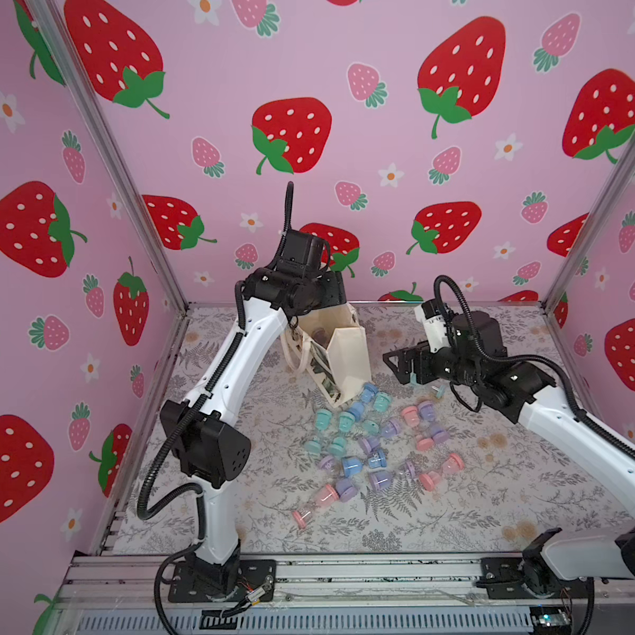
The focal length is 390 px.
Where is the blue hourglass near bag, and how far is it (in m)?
(370, 390), 1.010 m
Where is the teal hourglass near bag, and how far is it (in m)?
(345, 424), 0.938 m
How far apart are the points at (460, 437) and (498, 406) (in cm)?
41.8
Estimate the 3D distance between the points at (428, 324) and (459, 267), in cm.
55.9
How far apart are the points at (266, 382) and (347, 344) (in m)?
0.295
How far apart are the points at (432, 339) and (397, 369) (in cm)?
8.3
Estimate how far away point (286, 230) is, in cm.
62.6
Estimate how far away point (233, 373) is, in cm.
51.6
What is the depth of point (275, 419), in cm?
98.3
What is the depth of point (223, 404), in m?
0.496
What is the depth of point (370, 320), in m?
1.196
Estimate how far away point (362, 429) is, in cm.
96.4
